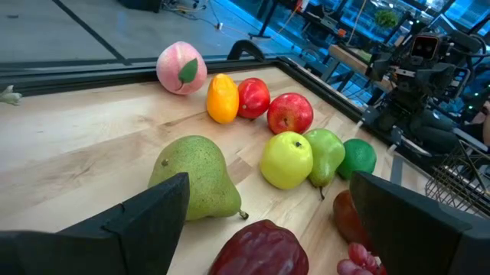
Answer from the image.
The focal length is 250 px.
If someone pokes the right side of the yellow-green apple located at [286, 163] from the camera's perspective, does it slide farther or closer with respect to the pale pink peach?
closer
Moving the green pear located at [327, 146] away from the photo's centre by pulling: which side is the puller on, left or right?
right
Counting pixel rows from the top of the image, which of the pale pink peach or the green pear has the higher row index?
the green pear
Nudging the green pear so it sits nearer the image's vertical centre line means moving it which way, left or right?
left
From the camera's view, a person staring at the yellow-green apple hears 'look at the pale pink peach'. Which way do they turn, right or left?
left
